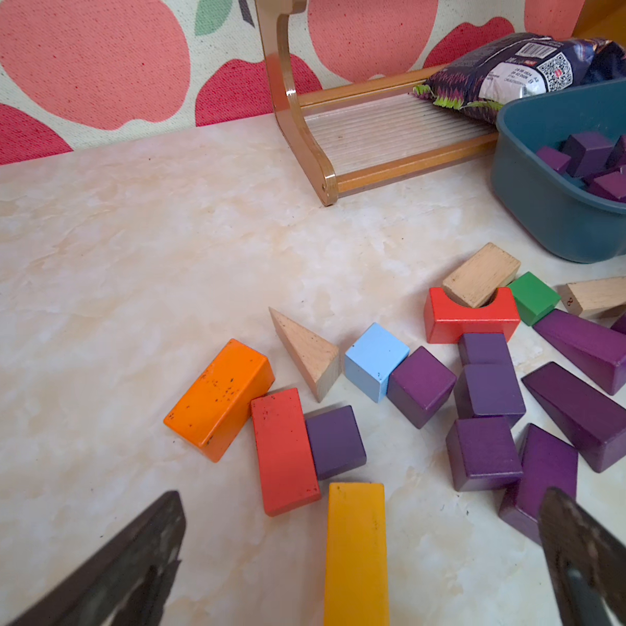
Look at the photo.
Which would a vertical shutter slit moving right-to-left across the frame expose last, the barcode or the yellow block at (358, 529)?
[A] the barcode [B] the yellow block

B

With a dark bar growing down from the image's top, would the barcode stay uncovered longer than the yellow block at (358, 529)?
[A] yes [B] no

B

If a wiper moved leftward across the whole photo, which would it pass later, the yellow block at (358, 529) or the barcode?
[A] the barcode [B] the yellow block

B

Reading the picture upward from its lower edge, which comes last, the yellow block at (358, 529) or the barcode?
[A] the yellow block [B] the barcode

B

Leaving out the nearer of the yellow block at (358, 529) and the barcode to the camera, is the barcode the one left?
[A] yes [B] no

A

